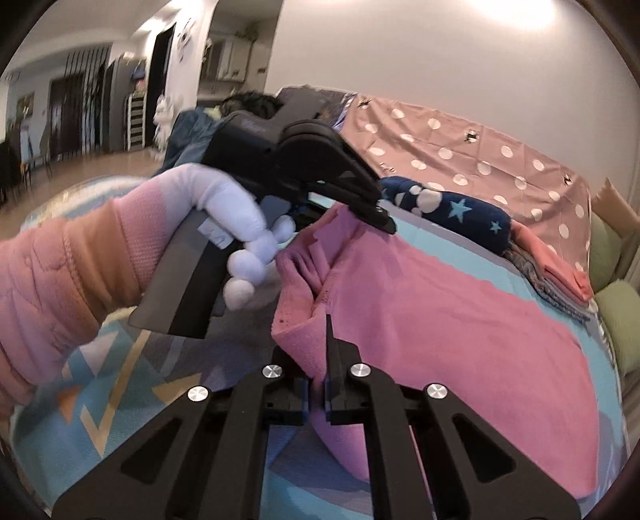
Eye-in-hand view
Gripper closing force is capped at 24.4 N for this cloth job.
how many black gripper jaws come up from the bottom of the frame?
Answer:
There are two black jaws.
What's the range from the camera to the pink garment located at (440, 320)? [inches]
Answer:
8.2
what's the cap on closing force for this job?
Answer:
24.4 N
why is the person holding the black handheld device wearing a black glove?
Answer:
The glove isn't black, its fingers are white.
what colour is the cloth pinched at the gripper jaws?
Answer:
pink
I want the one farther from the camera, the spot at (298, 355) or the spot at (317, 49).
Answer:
spot at (317, 49)
